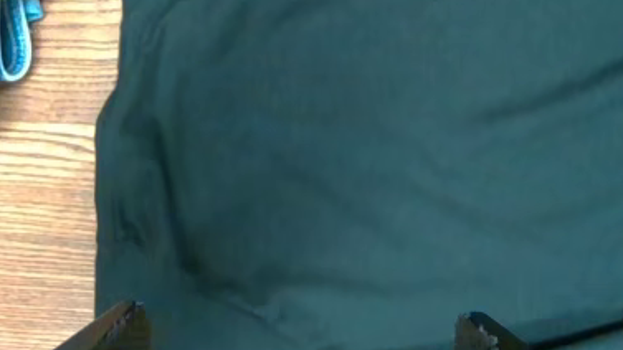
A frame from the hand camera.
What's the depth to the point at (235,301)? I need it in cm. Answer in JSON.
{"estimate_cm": 35.1}

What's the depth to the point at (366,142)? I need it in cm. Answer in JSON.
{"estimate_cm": 33.4}

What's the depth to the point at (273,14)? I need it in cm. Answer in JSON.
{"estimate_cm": 31.9}

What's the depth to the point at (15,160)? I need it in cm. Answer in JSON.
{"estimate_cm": 33.0}

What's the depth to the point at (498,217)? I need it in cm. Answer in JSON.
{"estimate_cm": 34.6}

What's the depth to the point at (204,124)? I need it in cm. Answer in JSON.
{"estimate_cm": 32.9}

